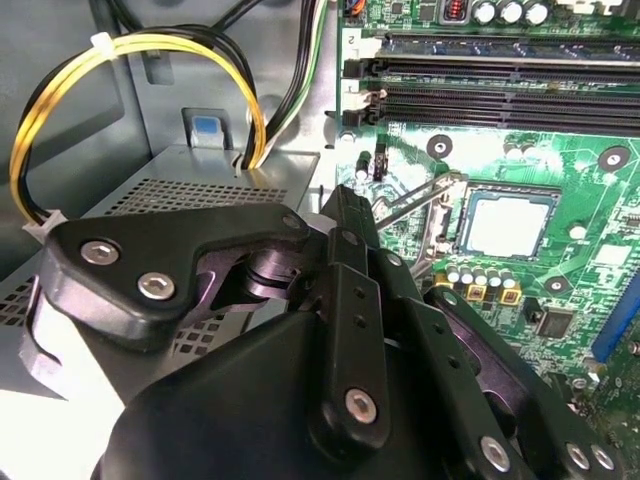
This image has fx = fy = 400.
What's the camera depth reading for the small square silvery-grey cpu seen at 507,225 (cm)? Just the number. 19.7
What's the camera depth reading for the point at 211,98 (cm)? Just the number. 20.4
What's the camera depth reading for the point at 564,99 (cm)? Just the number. 16.1
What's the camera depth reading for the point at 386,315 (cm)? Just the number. 10.6
